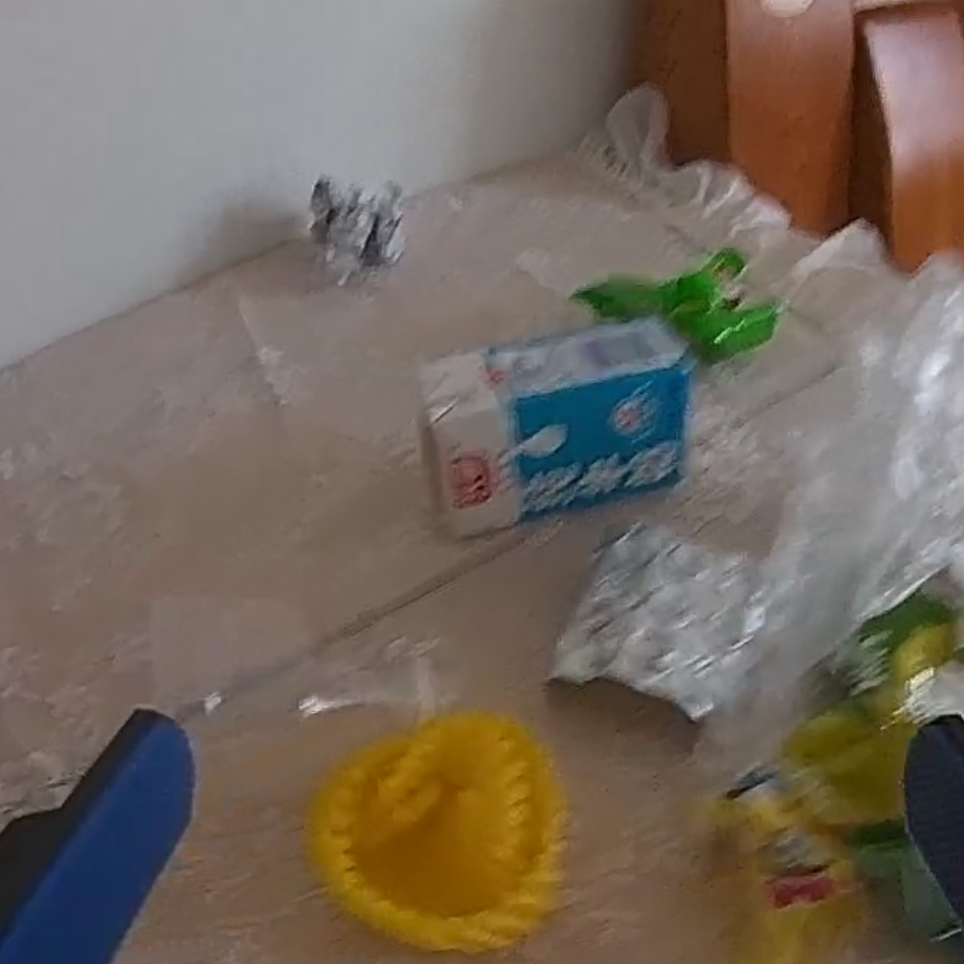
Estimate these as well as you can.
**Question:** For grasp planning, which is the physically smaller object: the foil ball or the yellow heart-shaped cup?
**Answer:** the foil ball

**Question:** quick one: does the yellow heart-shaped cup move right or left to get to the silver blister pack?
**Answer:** right

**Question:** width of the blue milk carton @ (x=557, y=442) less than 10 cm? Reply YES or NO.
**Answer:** YES

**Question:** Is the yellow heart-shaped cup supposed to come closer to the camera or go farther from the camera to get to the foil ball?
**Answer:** farther

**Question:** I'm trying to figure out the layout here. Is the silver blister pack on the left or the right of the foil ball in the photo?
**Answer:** right

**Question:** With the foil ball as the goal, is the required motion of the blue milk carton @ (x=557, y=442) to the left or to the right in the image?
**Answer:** left

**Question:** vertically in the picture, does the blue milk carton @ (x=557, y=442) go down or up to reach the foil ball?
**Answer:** up

